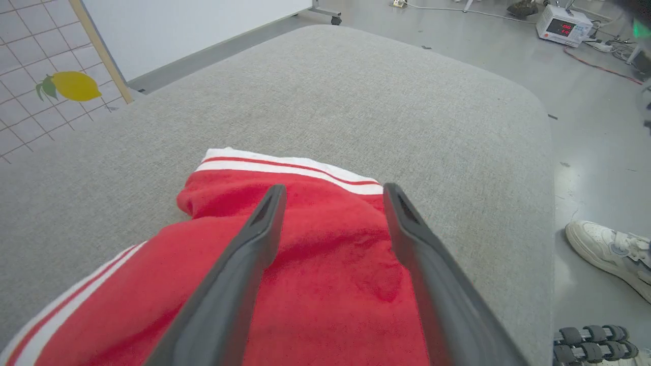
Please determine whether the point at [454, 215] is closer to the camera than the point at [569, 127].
yes
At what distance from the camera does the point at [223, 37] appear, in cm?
105.3cm
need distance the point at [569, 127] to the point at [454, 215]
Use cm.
107.6cm
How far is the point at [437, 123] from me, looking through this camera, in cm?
29.5cm
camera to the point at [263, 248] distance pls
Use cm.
8.1cm
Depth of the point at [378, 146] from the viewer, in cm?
25.6cm
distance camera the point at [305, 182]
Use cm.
16.0cm
